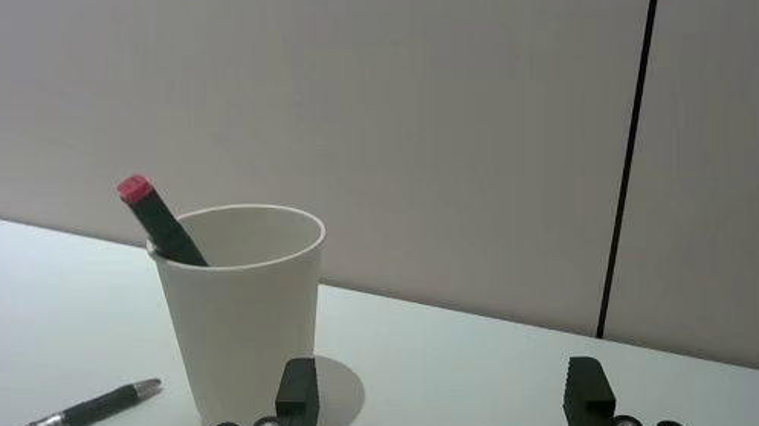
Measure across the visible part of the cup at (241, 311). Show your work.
Physical span ~ 7.2 cm
Opposite edges: (176, 332), (316, 289)
Apparent span = sqrt((316 - 176)**2 + (332 - 289)**2) = 146 px
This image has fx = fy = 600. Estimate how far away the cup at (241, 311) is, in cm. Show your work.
Distance from the camera = focal length * physical span / apparent span = 600 * 7.2 / 146 = 29.6 cm
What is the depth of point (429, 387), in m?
0.38
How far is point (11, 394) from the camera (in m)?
0.36
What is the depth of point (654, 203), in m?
0.39
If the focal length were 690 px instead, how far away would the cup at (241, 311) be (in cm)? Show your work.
Distance from the camera = focal length * physical span / apparent span = 690 * 7.2 / 146 = 34.0 cm
